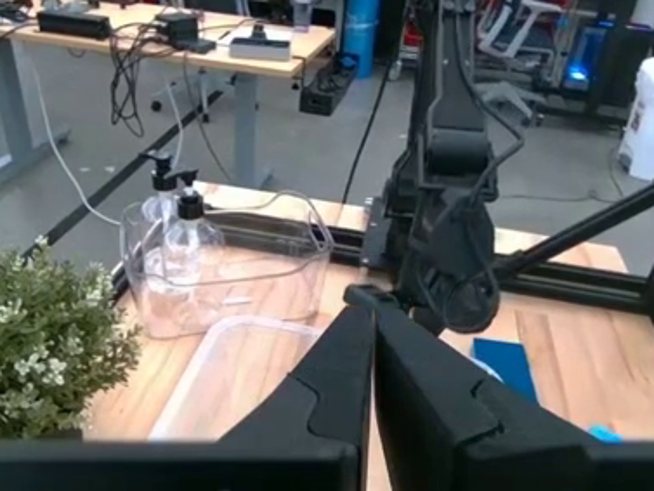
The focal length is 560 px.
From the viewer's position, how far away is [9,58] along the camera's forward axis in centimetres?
257.5

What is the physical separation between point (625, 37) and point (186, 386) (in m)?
3.820

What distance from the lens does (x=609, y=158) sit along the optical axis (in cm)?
345.3

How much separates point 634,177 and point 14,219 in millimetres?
3257

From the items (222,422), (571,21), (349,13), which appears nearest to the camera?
(222,422)

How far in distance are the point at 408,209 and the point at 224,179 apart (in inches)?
86.22

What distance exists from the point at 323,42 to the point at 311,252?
5.148ft

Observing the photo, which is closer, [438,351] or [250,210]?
[438,351]

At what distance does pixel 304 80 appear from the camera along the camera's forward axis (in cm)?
216.3

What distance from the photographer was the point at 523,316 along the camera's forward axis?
778 millimetres

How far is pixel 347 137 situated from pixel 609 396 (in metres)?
2.890

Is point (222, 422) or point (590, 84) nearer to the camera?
point (222, 422)

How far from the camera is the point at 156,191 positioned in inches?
27.20

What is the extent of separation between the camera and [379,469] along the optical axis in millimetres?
561

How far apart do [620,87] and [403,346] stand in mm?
4225

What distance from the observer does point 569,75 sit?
376.8cm

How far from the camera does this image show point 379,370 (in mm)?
93

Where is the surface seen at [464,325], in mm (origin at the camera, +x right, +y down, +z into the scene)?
(134, 78, 554)

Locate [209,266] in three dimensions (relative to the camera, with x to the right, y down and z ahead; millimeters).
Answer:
(-156, 27, 744)

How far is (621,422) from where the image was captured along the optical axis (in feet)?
2.084

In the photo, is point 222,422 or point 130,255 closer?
point 222,422

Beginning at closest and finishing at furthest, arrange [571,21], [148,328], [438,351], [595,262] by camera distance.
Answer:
[438,351] → [148,328] → [595,262] → [571,21]

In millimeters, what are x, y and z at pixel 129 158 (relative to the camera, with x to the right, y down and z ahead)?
(-1056, -464, 2975)
